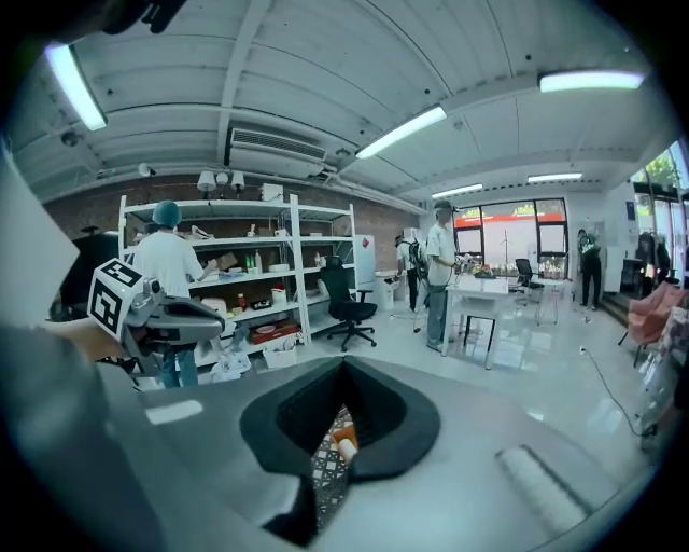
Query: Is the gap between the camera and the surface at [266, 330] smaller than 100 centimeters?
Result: nope
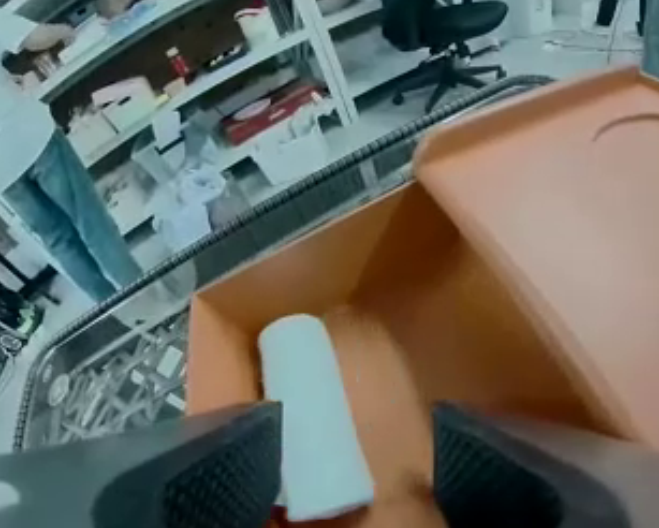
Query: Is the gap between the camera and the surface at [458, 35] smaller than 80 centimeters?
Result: nope
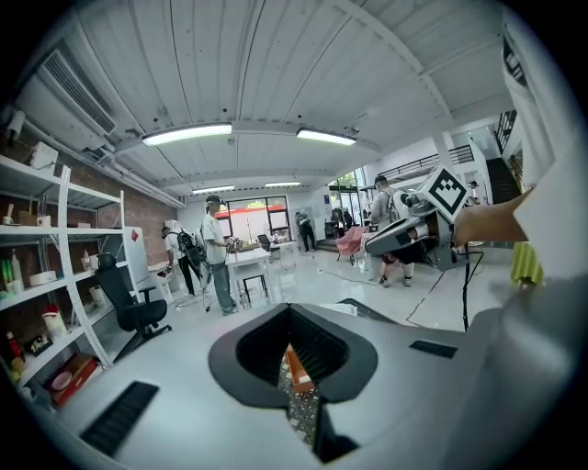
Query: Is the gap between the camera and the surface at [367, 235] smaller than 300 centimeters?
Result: yep
